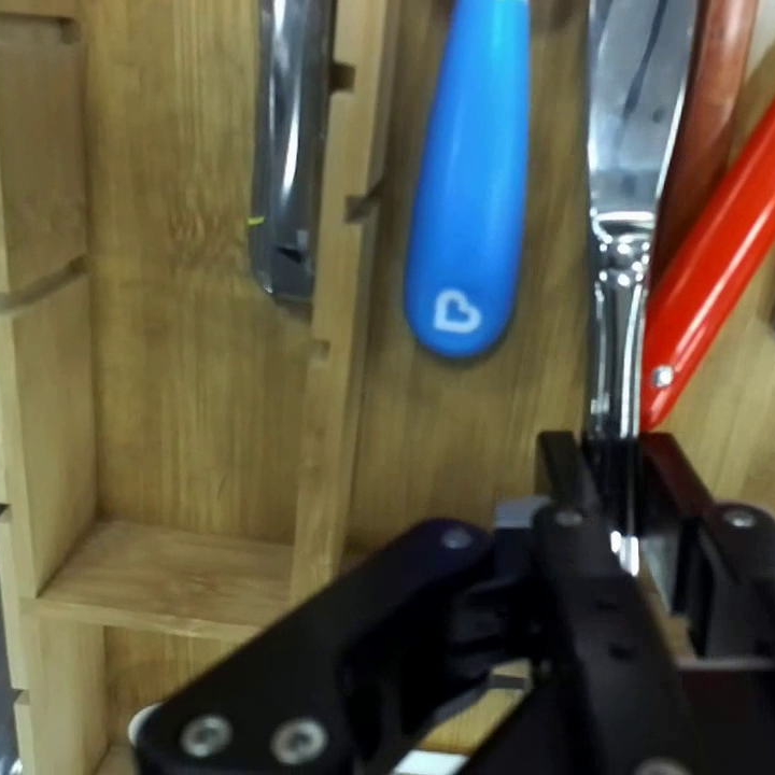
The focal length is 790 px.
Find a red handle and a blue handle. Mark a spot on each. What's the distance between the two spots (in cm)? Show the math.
Red handle: pixel (745, 230), depth ≈ 15.6 cm
Blue handle: pixel (467, 205), depth ≈ 15.6 cm
Gap in the image plane ≈ 5.5 cm
Depth gap = 15.6 − 15.6 = 0.0 cm
Distance = √(gap in the image plane² + depth gap²) = √(5.5² + 0.0²) = 5.5 cm
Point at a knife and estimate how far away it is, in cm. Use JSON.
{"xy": [634, 139], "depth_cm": 14.9}
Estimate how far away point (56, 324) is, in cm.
16.6
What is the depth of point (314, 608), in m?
0.103
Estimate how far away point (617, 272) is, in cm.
15.6
